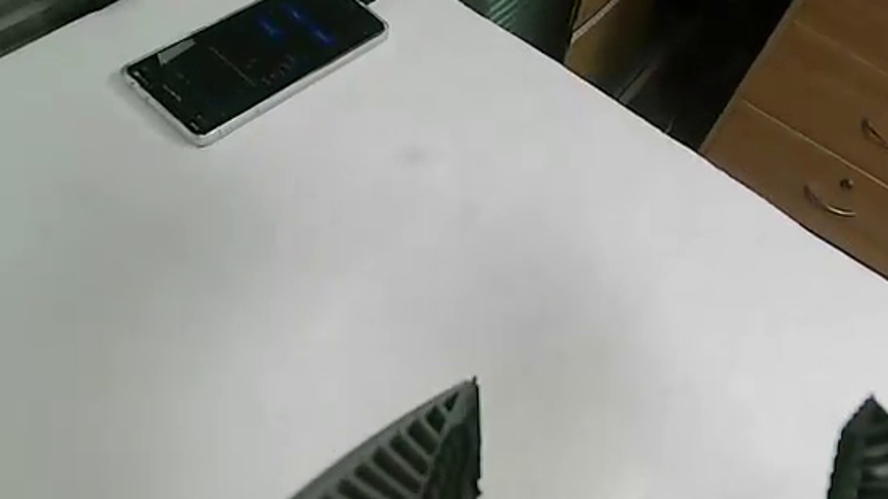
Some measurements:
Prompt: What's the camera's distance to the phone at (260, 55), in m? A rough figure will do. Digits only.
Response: 0.43

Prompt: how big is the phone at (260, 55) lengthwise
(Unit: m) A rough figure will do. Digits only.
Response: 0.14

